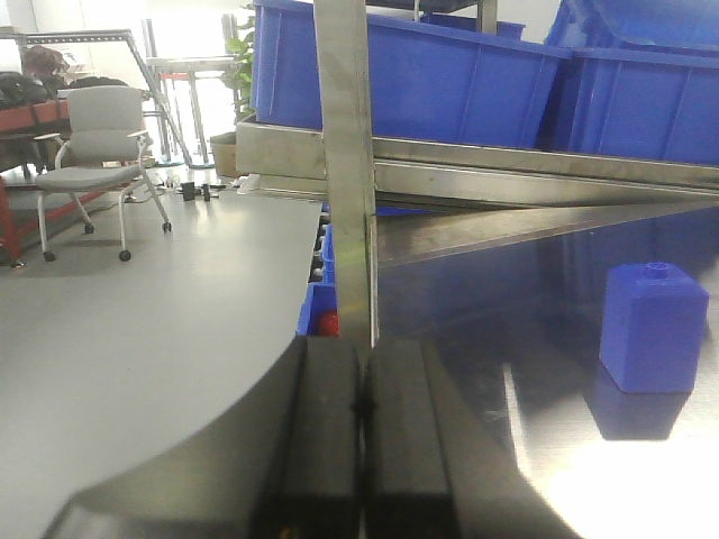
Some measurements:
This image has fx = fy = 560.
The estimated length of the plain blue plastic block at pixel [655, 303] is 8.1 cm.
The blue bin at pixel [630, 103] and the plain blue plastic block at pixel [655, 303] sit about 56.1 cm from each other.
From the camera's viewpoint, the farther of the blue bin at pixel [630, 103] and the plain blue plastic block at pixel [655, 303] is the blue bin.
